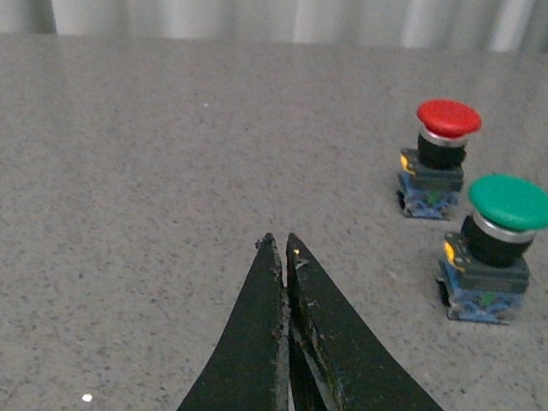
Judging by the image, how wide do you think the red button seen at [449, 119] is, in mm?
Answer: About 37 millimeters.
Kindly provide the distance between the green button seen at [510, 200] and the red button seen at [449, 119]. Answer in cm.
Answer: About 8.0 centimeters.
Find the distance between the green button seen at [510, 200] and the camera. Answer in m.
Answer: About 0.222 meters.
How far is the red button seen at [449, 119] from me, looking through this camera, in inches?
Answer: About 11.5 inches.
